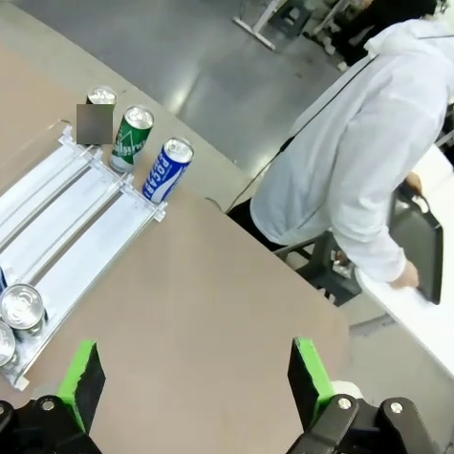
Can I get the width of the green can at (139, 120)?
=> The green can at (139, 120) is roughly 4.8 cm across.
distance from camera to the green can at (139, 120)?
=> The green can at (139, 120) has a depth from the camera of 52.3 cm.
